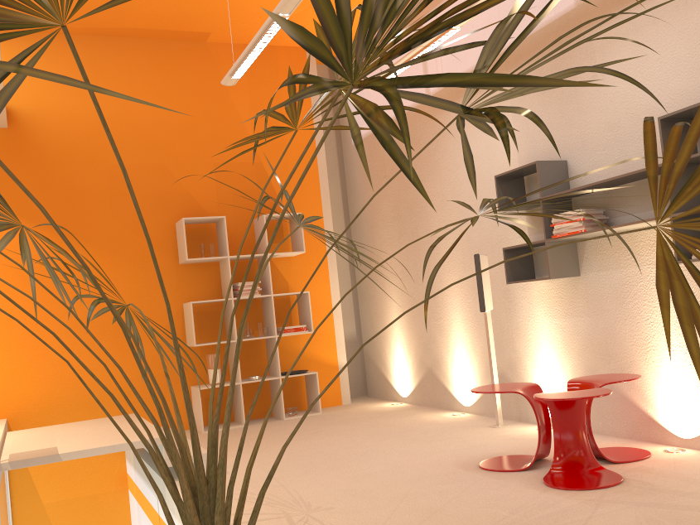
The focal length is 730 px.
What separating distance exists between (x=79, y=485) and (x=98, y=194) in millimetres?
2686

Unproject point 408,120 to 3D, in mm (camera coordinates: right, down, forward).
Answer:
(551, -1331, 6913)

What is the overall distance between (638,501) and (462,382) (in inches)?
121

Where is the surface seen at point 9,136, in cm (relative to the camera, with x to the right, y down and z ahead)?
(-309, -114, 668)

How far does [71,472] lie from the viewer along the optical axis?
660 cm

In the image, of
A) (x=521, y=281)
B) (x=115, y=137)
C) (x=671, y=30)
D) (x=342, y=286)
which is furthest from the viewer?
(x=342, y=286)

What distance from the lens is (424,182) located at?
672 cm

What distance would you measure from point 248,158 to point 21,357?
9.45ft

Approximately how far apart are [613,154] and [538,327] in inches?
55.7

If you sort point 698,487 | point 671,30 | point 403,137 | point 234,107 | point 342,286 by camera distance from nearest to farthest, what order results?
point 403,137 < point 698,487 < point 671,30 < point 234,107 < point 342,286

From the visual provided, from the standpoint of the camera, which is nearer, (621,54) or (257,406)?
(621,54)

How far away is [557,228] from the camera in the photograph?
4.69 meters

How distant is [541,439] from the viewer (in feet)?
13.6

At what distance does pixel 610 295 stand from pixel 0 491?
4.47 m

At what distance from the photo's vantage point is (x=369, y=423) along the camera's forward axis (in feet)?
20.7

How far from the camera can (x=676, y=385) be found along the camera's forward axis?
167 inches

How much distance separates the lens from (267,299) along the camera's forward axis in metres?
7.22

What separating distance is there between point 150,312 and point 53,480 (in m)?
1.72

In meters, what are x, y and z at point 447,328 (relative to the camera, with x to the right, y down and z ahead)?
(0.87, 0.59, 6.53)

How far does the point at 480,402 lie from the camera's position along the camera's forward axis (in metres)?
6.13

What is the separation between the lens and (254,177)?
7575 millimetres

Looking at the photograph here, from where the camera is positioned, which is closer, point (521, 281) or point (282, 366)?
point (521, 281)

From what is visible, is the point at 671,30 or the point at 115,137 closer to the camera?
the point at 671,30
